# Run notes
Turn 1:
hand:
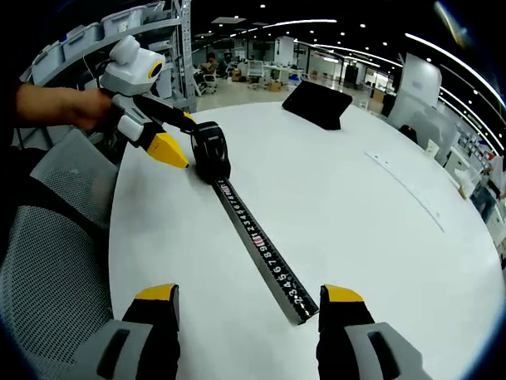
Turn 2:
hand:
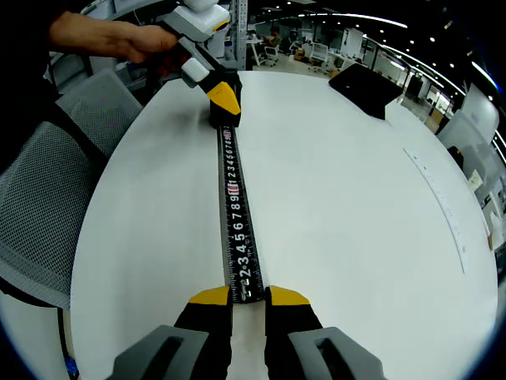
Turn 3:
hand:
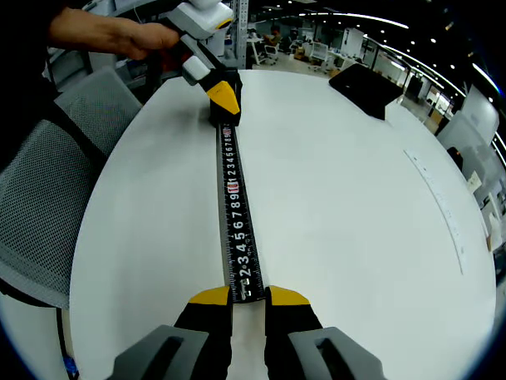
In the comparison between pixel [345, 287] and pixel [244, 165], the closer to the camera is pixel [345, 287].
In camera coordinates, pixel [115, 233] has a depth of 5.5 in.
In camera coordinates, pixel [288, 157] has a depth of 8.6 in.
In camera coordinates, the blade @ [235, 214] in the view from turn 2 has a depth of 6.1 in.
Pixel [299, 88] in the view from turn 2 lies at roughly 16.0 in from the camera.
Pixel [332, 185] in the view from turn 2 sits 7.7 in from the camera.
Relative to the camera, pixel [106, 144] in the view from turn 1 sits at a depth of 34.7 in.
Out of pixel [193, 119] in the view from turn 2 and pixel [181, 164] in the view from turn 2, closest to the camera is pixel [181, 164] in the view from turn 2.
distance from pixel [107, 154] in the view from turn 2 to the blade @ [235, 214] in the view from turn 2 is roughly 11.0 in
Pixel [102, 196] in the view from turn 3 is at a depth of 6.5 in.
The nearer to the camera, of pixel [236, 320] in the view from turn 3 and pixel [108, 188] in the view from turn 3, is pixel [236, 320] in the view from turn 3.
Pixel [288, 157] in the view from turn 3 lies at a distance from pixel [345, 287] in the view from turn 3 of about 6.4 in.
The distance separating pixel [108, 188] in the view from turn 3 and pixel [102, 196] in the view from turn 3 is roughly 0.6 in.
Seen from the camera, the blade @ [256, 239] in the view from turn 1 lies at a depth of 7.8 in.
